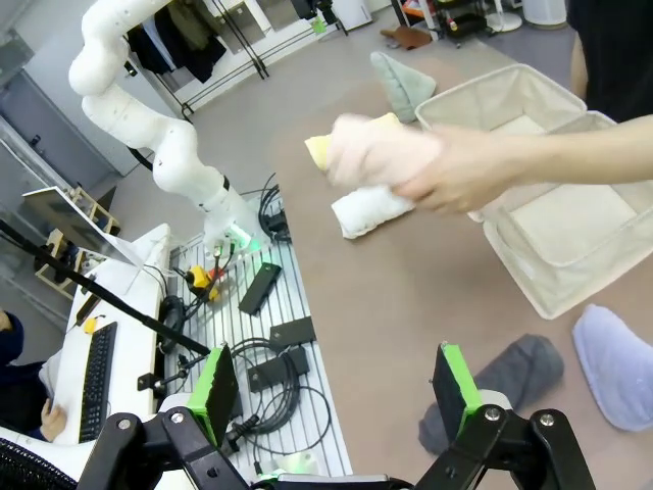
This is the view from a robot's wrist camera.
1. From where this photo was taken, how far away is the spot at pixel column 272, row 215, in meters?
1.084 m
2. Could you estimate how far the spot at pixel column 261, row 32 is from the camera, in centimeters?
363.2 cm
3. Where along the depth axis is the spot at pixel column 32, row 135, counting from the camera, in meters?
3.182 m
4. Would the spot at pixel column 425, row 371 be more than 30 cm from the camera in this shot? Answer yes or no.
yes
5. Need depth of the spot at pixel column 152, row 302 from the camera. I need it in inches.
42.0 in
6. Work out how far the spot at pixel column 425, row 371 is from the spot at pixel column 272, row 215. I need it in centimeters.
69.6 cm
